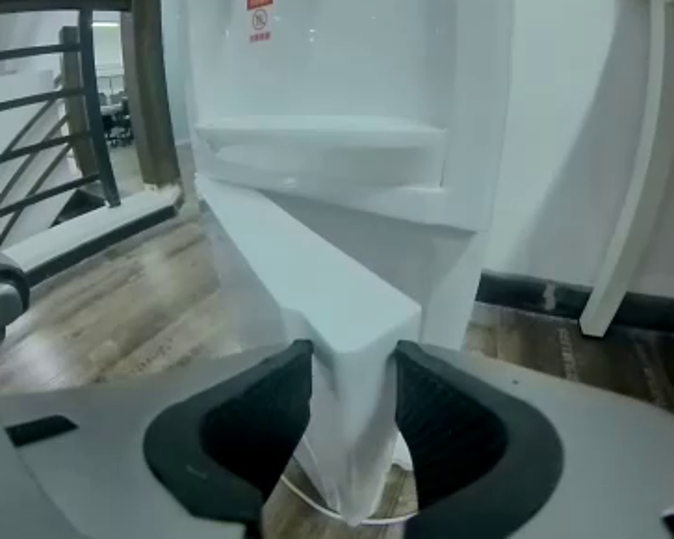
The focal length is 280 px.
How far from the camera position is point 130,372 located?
52.5 centimetres

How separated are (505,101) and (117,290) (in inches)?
38.97

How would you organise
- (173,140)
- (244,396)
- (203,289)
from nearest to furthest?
(244,396), (203,289), (173,140)

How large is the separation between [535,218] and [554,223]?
42 millimetres

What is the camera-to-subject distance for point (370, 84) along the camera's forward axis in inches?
6.39

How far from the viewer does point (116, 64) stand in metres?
2.48

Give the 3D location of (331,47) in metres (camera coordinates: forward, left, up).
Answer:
(0.161, 0.006, 0.157)

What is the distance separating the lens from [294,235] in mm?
152

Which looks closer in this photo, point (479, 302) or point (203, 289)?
point (479, 302)

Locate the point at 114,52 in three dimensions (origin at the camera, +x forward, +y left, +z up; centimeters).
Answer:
(239.4, 295.3, 259.5)

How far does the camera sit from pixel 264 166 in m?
0.21

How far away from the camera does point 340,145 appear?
0.16 metres

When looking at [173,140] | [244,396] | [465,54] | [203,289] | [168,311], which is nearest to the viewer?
[244,396]

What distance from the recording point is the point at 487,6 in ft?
0.29

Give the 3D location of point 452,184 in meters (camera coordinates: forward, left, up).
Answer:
(0.143, -0.064, 0.046)

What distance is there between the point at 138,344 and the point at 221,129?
611mm

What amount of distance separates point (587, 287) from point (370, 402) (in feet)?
2.19

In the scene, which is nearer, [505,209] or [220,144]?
[220,144]

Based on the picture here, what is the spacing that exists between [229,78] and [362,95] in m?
0.15

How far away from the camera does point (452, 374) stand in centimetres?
8.8

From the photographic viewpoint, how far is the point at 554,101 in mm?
363

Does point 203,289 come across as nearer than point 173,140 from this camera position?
Yes

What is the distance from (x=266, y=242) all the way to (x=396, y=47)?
0.478 feet
